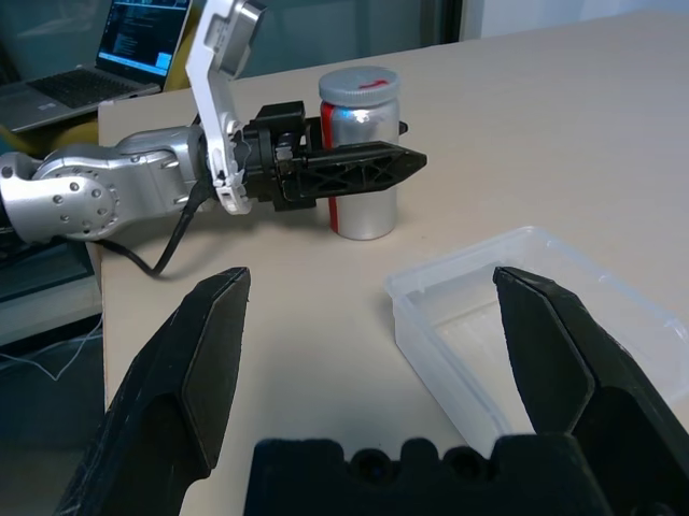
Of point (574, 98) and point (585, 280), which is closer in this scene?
point (585, 280)

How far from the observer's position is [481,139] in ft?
1.547

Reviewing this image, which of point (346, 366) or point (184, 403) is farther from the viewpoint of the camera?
point (346, 366)

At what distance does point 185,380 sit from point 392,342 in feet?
0.597

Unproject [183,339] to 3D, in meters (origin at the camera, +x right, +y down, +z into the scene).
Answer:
(-0.031, 0.017, 0.088)

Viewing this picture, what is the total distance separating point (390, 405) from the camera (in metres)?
0.214

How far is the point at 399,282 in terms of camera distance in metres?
0.234

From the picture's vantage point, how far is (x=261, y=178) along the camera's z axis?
11.25 inches

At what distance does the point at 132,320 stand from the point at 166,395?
22.8 centimetres

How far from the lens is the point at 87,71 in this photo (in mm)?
780

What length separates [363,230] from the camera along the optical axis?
32.9 centimetres

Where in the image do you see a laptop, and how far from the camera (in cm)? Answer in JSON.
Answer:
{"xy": [135, 37], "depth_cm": 74.2}

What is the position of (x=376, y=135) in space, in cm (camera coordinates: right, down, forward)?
(2.6, -8.0, 27.9)

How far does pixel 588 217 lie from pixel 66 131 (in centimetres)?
66.8

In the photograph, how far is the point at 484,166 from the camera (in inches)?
16.49

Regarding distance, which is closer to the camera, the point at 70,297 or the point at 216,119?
the point at 216,119

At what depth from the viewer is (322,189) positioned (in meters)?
0.286

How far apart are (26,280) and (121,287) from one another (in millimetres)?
1358
